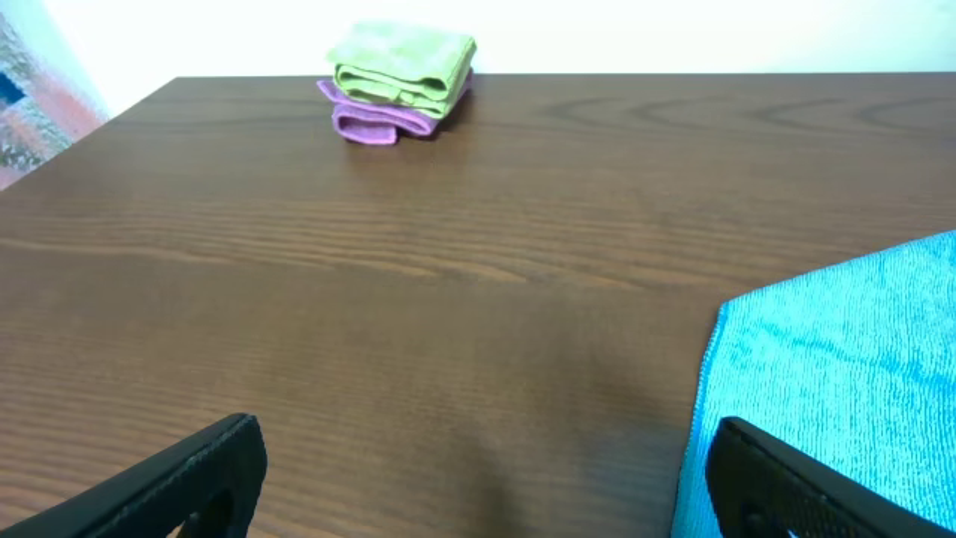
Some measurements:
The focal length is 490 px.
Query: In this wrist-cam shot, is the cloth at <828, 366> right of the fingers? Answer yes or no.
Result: Yes.
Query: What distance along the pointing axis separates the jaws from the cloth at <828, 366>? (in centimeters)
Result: 13.8 centimeters.
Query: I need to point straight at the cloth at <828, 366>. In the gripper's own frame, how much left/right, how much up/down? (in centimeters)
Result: Right by 18.6 centimeters and down by 8.8 centimeters.
